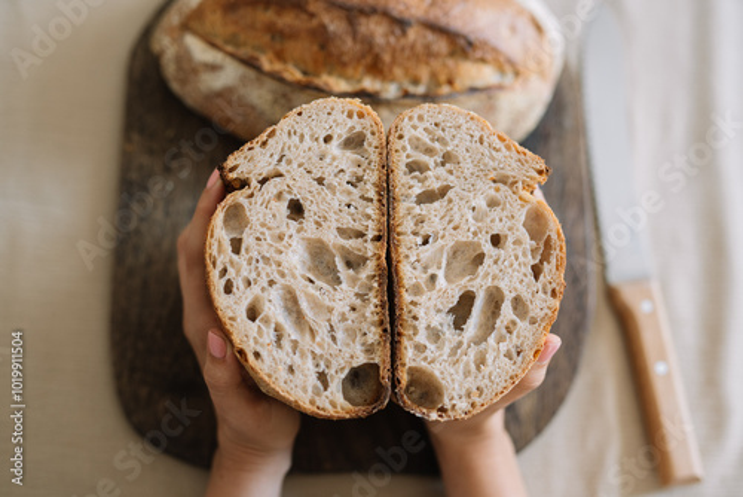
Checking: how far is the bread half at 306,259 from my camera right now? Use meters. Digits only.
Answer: 0.409
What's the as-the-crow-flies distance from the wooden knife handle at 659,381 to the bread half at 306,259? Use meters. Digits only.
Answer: 0.241
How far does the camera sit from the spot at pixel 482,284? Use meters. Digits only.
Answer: 0.400
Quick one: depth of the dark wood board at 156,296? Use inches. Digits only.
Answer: 20.1
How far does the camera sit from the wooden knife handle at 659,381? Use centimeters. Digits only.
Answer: 52.4
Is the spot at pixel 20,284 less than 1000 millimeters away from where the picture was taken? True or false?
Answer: True.
